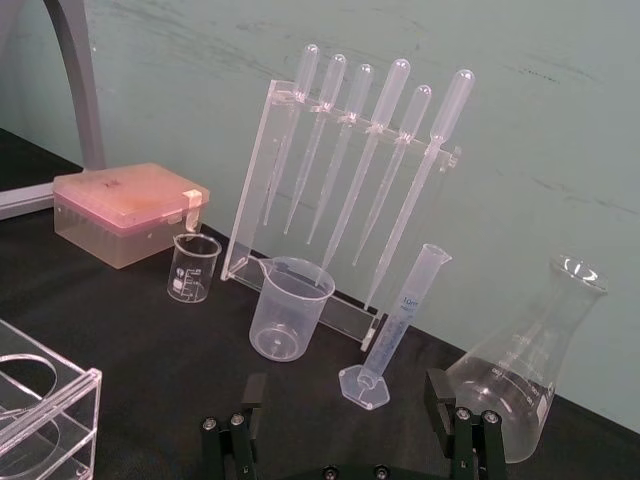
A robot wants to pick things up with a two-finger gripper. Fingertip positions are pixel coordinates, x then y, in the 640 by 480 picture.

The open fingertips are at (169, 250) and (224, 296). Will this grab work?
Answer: Yes

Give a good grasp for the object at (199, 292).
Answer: [[169, 255], [217, 292]]

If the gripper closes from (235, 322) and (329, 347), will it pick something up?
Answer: No

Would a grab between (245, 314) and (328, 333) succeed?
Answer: Yes

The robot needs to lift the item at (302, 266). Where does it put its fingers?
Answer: [[245, 300], [332, 317]]

